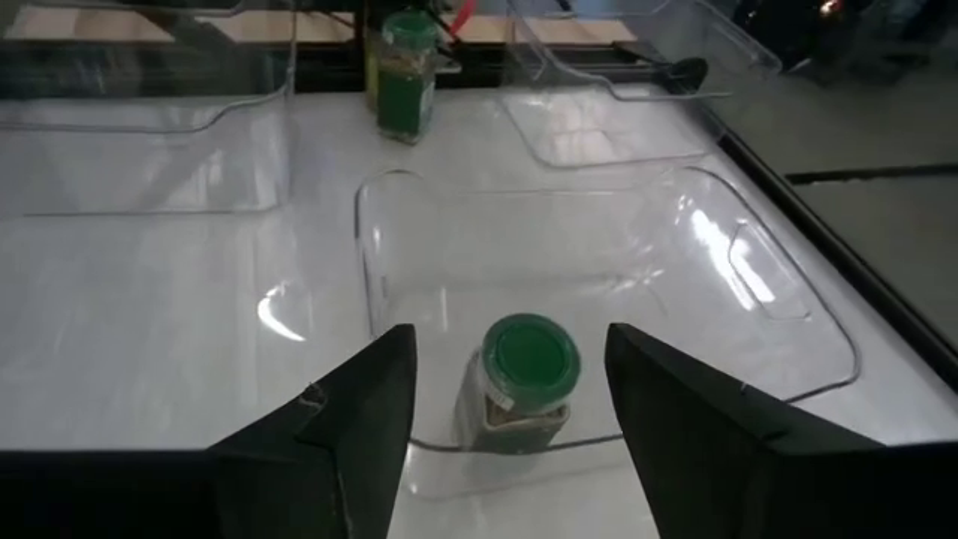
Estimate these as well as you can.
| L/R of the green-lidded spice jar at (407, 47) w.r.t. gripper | left |
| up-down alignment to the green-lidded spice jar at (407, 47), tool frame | up: 8.6 centimeters |
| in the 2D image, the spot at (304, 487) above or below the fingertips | below |
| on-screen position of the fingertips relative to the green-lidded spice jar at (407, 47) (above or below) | below |
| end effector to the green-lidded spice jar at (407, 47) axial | 34.9 centimeters |
